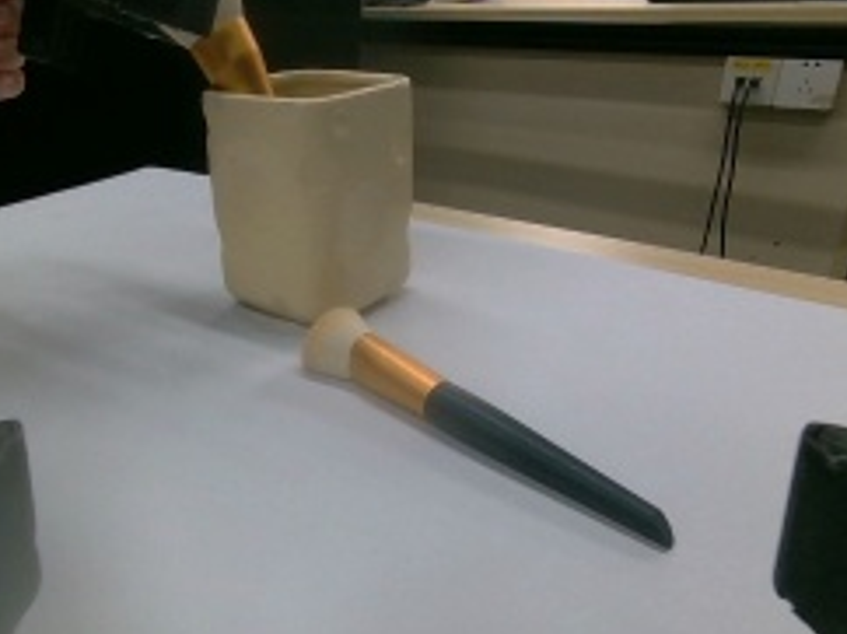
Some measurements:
- For reaching the cup at (306, 141), does the gold-and-black makeup brush at (348, 352) go up or down in the picture?
= up
- Quick check: is the cup at (306, 141) too wide for fingers that open to 20 cm? Answer yes or no.
= No
